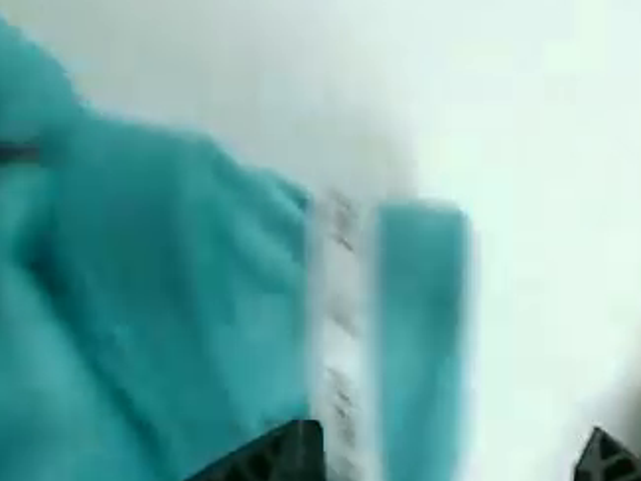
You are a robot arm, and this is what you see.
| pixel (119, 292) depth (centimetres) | 16.4 |
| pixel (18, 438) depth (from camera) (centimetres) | 16.3 |
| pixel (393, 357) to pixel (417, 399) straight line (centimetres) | 1.0 |
